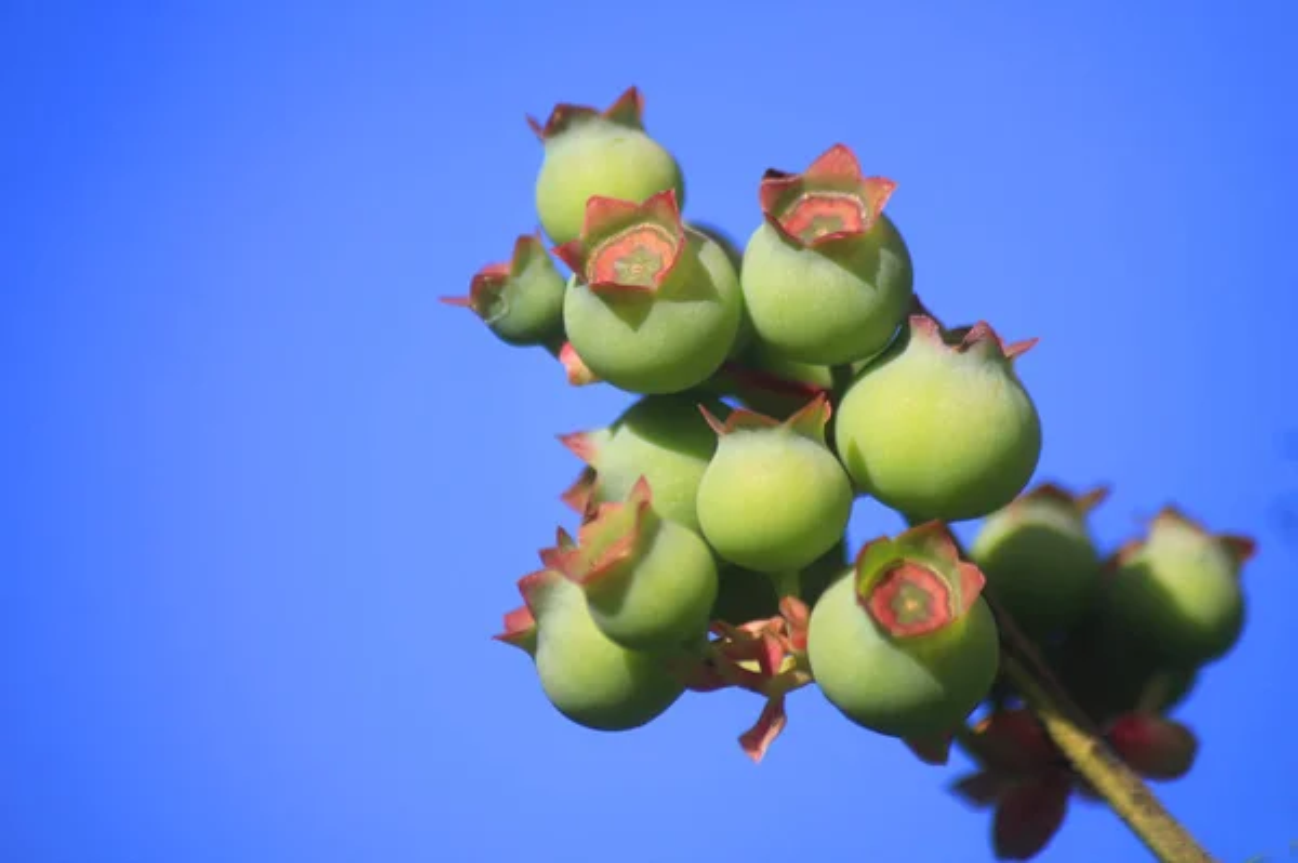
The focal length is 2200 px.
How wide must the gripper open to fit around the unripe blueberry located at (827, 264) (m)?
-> 0.010 m
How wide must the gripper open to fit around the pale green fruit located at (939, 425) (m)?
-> 0.011 m
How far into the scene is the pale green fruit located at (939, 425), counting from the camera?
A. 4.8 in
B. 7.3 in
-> A.
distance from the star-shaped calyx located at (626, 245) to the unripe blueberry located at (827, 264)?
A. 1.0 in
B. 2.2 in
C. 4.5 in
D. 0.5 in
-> D.
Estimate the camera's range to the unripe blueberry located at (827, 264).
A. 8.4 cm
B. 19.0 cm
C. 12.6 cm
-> C.
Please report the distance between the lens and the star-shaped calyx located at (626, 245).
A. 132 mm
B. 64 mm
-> A.
